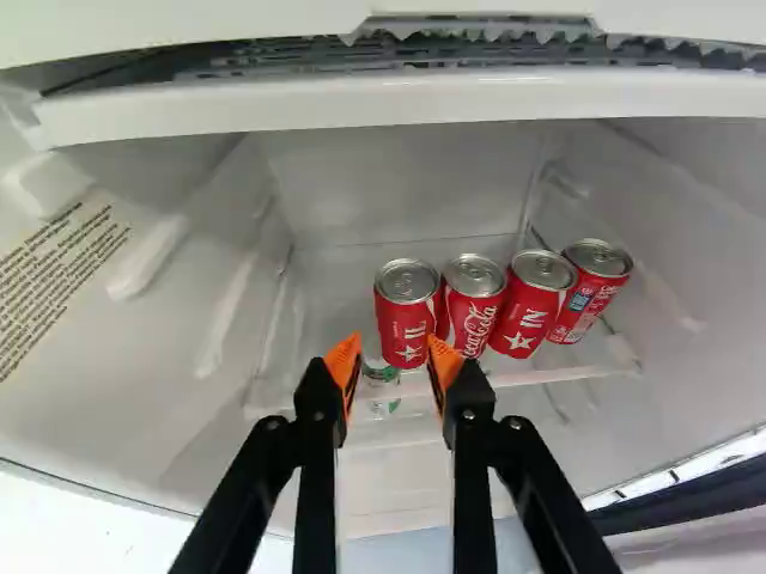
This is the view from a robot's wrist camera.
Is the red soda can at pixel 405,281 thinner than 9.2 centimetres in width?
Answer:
yes
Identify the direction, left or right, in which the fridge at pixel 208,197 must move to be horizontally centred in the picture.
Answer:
right
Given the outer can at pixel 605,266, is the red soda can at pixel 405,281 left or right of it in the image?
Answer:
left
